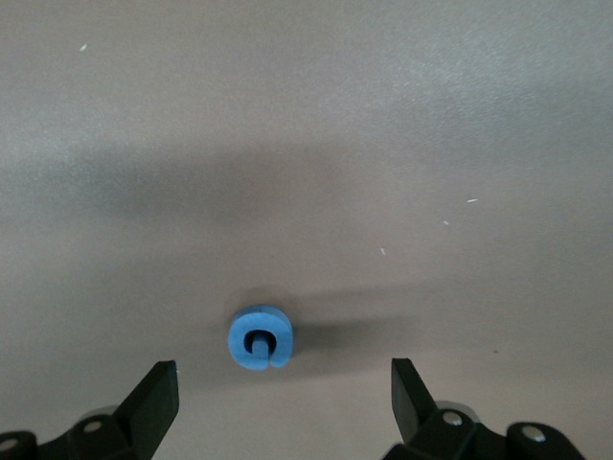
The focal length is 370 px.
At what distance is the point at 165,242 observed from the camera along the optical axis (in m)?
0.174

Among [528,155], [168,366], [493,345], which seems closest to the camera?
[168,366]

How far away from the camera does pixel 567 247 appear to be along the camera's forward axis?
0.177 m

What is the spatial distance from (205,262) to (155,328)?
45 millimetres

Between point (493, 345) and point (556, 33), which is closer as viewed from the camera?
point (556, 33)

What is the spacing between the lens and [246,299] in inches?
7.15

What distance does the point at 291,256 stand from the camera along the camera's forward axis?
17.6cm

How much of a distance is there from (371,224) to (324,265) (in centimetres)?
3.0

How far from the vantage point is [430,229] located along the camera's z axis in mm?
174

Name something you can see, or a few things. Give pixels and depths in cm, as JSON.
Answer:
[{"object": "small blue letter", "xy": [260, 336], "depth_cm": 18.2}]

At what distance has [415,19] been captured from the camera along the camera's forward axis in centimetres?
15.1

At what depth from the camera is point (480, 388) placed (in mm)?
196

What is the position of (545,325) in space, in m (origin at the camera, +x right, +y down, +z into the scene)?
(0.121, 0.048, 0.188)

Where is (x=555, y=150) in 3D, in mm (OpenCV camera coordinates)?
(111, -36, 165)

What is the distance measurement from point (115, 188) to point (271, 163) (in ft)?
0.236

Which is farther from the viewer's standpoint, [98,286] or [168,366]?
[98,286]

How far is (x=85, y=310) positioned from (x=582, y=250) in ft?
0.804

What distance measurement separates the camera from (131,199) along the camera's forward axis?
169 mm
